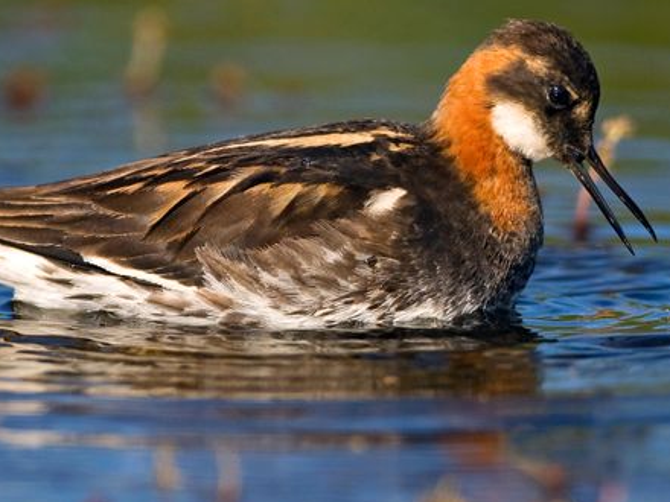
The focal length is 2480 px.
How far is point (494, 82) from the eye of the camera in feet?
36.9

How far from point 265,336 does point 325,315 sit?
0.31 meters

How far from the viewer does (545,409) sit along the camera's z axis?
877 cm

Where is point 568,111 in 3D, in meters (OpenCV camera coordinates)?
(1.06, -0.63, 11.25)

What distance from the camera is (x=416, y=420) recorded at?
8633 mm

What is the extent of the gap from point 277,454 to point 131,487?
59 cm

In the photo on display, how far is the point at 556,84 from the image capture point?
11.2m

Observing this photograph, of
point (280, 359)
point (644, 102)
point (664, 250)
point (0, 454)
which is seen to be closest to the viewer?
point (0, 454)

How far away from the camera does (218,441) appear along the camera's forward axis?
8.41 m

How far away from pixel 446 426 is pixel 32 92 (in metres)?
6.27

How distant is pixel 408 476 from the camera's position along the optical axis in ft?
26.2

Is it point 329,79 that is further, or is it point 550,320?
point 329,79

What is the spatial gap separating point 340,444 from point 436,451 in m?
0.33

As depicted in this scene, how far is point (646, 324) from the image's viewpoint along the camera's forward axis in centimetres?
1017

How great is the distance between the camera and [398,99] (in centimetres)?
1413

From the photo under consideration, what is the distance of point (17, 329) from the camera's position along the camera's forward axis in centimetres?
1045

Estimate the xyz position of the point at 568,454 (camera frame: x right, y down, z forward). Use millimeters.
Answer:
(782, 681, 8289)

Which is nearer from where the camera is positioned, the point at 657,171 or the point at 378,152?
the point at 378,152

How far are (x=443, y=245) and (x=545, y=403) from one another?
1992 mm

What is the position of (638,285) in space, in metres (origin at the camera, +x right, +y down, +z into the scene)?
(1.36, 0.15, 11.06)

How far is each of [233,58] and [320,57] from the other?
1.95 ft

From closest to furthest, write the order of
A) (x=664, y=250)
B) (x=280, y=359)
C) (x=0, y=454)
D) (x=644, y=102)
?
(x=0, y=454) → (x=280, y=359) → (x=664, y=250) → (x=644, y=102)

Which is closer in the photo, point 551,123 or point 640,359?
point 640,359
